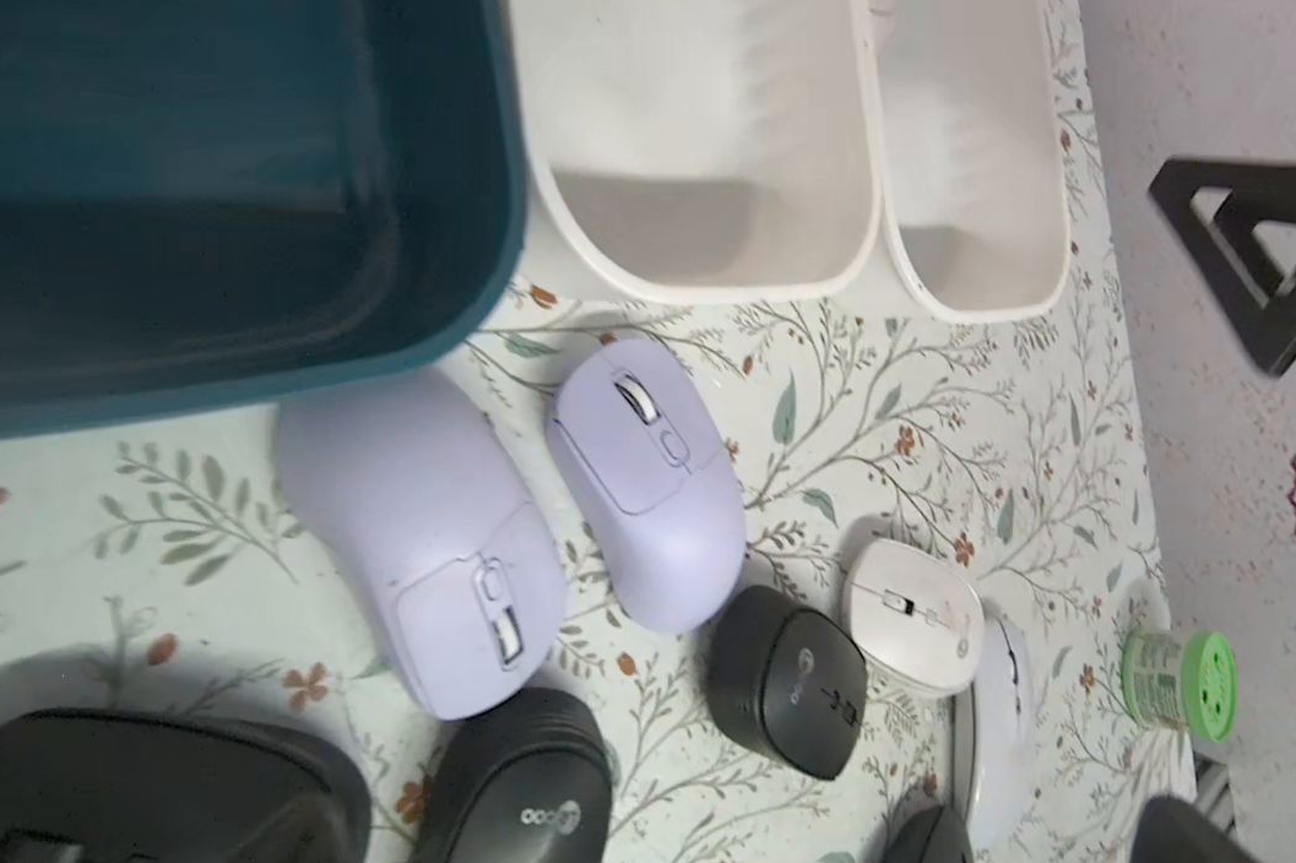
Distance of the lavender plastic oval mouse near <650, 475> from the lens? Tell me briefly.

The lavender plastic oval mouse near <650, 475> sits about 29 centimeters away.

